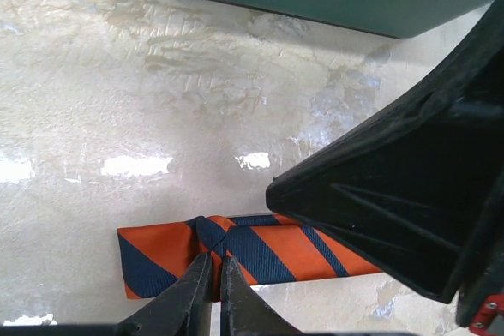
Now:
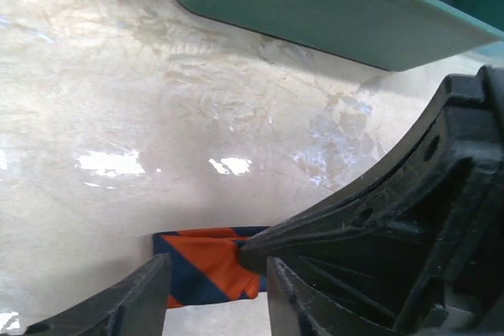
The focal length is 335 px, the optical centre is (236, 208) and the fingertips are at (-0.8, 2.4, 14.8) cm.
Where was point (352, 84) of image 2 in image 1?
[356, 56]
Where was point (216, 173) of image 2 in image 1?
[207, 161]
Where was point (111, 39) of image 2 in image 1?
[83, 25]
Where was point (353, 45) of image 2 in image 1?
[352, 10]
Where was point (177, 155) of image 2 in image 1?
[164, 144]
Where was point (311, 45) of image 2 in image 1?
[307, 17]
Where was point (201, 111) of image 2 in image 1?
[187, 96]
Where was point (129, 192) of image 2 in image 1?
[113, 186]
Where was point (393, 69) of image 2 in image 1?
[403, 35]
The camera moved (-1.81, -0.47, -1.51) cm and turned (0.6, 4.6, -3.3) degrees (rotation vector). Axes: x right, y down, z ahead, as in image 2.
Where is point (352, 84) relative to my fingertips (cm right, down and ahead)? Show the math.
Same point in image 1: (356, 56)
Lens distortion: small
Corrected for the turn = (356, 56) rotated by (-0.6, -4.6, 3.3) degrees = (334, 70)
Parallax in x = 334 − 352 = -18 px
Pixels from centre = 334 − 236 = 98 px
Depth = (focal length × move right − pixels from centre × move ahead) ÷ parallax = (335 × (-1.81) − 98 × (-1.51)) ÷ (-18) = (-606.35 − (-147.98)) ÷ (-18) = -458.37 ÷ (-18) = 25.5 cm
Right of the camera = (x − centre x) × depth ÷ focal length = (352 − 236) × 25.5 ÷ 335 = 8.8 cm
Down from the camera = (y − centre y) × depth ÷ focal length = (84 − 208) × 25.5 ÷ 335 = -9.4 cm
From the fingertips = (right, down, depth) − fingertips = (8.8, -9.4, 25.5) − (-0.8, 2.4, 14.8) = (9.6, -11.8, 10.7) cm
If I closed now, would that point be between the fingertips? no
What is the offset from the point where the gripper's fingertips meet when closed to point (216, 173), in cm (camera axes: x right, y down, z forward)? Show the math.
Same point in image 1: (207, 161)
Lens distortion: small
Corrected for the turn = (207, 161) rotated by (-0.6, -4.6, 3.3) degrees = (182, 162)
Parallax in x = 182 − 216 = -34 px
Pixels from centre = 182 − 236 = -54 px
Depth = (focal length × move right − pixels from centre × move ahead) ÷ parallax = (335 × (-1.81) − (-54) × (-1.51)) ÷ (-34) = (-606.35 − 81.54) ÷ (-34) = -687.89 ÷ (-34) = 20.2 cm
Right of the camera = (x − centre x) × depth ÷ focal length = (216 − 236) × 20.2 ÷ 335 = -1.2 cm
Down from the camera = (y − centre y) × depth ÷ focal length = (173 − 208) × 20.2 ÷ 335 = -2.1 cm
From the fingertips = (right, down, depth) − fingertips = (-1.2, -2.1, 20.2) − (-0.8, 2.4, 14.8) = (-0.4, -4.5, 5.4) cm
If I closed now, would that point be between the fingertips? no
